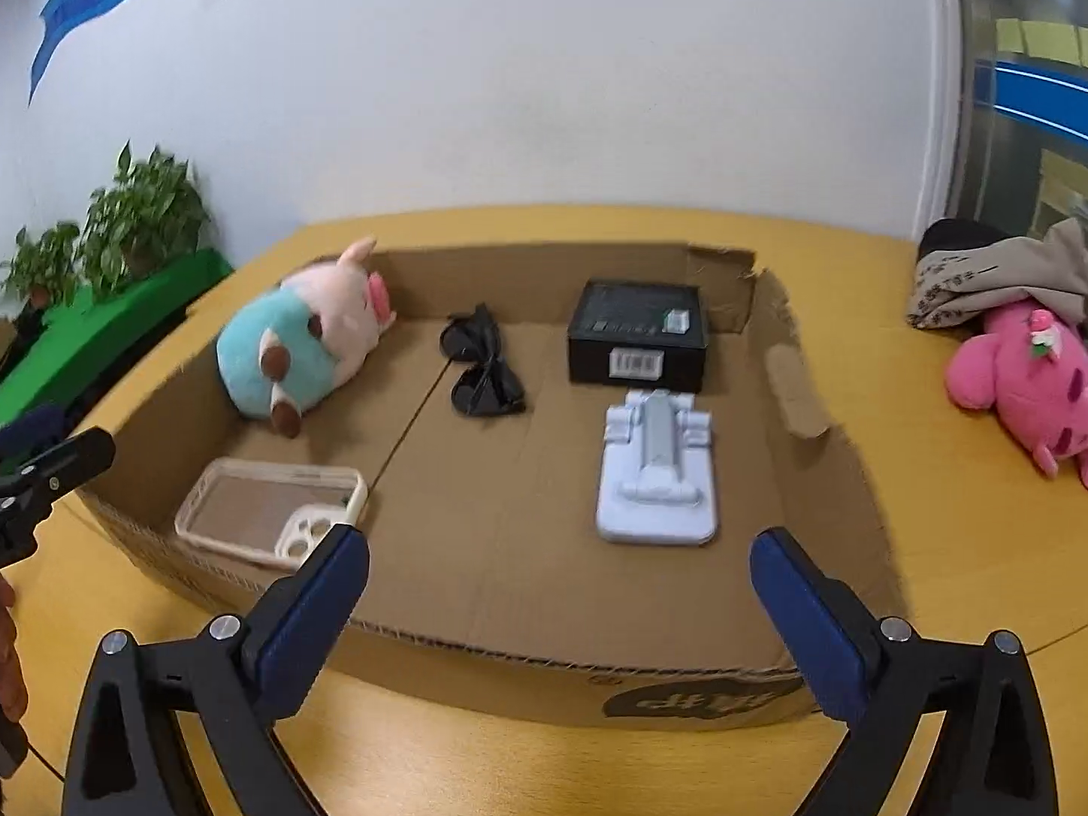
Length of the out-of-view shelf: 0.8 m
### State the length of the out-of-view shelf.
The out-of-view shelf is 0.8 m long.

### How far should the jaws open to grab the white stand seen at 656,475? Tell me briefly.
Somewhere near 0.068m.

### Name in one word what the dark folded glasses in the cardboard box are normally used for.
Eyewear

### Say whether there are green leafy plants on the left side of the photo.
Yes, there are.

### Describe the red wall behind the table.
The wall behind the table is white, not red.

